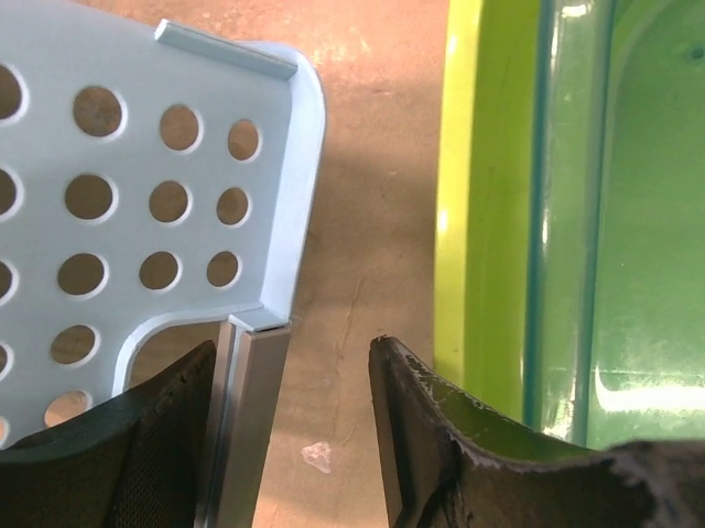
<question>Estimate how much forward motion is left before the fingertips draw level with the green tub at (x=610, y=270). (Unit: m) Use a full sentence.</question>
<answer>Along the tool axis, the green tub at (x=610, y=270) sits beyond the tool tip by 0.045 m.</answer>
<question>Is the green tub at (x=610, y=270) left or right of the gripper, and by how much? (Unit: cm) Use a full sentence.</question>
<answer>The lateral offset of the green tub at (x=610, y=270) from the gripper fingertips is 12.1 cm to the right.</answer>
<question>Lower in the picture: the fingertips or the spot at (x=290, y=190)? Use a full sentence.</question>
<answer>In the picture, the fingertips appear lower than the spot at (x=290, y=190).</answer>
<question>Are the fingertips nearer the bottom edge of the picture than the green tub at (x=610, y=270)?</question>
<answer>Yes.</answer>
